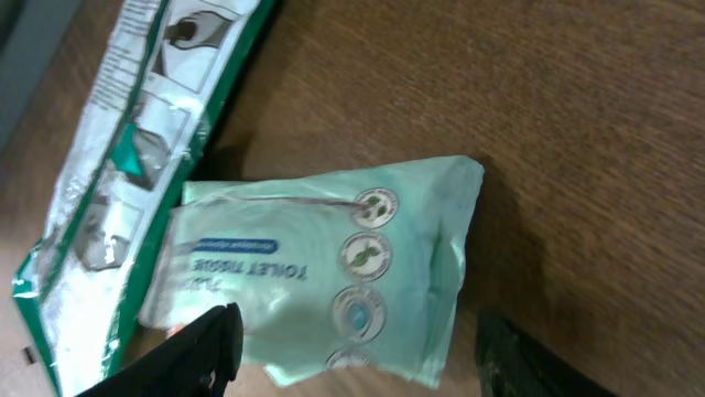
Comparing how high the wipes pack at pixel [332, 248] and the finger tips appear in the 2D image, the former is higher.
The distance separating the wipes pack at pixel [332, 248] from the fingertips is 2.2 centimeters.
